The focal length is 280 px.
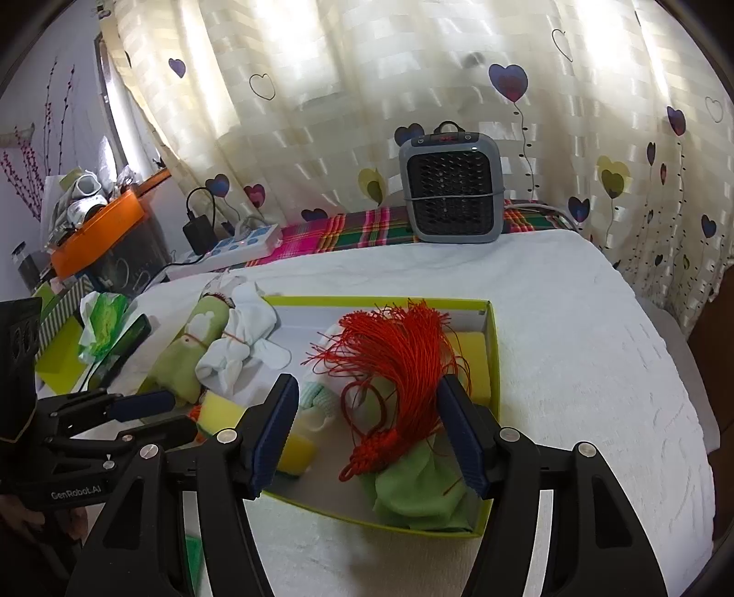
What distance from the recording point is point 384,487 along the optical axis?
10.8 cm

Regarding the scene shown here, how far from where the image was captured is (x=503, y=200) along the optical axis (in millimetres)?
274

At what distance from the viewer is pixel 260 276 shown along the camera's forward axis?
361mm

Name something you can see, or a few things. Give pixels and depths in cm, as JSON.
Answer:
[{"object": "green cloth", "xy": [418, 492], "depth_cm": 10.9}, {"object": "tassel", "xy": [399, 363], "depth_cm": 13.7}]

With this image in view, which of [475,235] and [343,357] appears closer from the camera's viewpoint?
[343,357]

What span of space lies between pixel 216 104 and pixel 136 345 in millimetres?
423

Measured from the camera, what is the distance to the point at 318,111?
1.178ft

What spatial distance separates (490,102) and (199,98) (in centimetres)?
49.5

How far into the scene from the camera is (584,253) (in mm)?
242

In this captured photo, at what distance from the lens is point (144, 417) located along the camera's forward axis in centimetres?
15.5

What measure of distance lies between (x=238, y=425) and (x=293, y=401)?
3.0cm

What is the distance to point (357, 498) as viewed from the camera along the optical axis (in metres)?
0.13

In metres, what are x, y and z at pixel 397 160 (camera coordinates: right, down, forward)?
(0.048, -0.224, 0.385)

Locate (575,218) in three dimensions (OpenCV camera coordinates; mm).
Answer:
(338, -144, 345)

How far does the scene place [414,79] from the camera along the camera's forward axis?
29.2 centimetres

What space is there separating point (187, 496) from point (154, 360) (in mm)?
194

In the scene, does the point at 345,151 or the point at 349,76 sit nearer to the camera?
the point at 349,76
